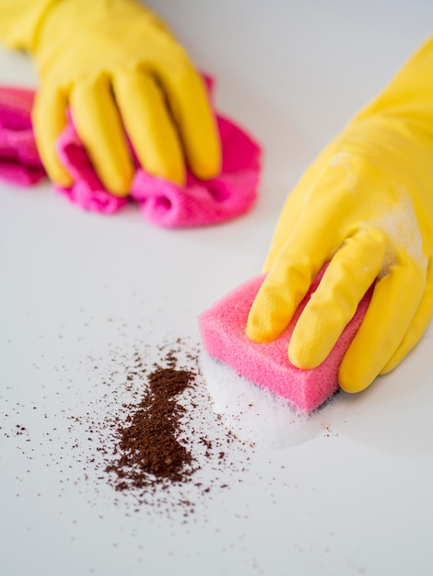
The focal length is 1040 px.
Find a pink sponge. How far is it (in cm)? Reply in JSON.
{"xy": [275, 351], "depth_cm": 53.3}
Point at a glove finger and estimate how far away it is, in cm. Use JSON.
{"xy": [336, 298], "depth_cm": 52.7}
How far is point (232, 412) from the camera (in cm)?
53.7
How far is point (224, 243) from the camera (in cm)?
67.8
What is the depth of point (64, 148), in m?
0.698
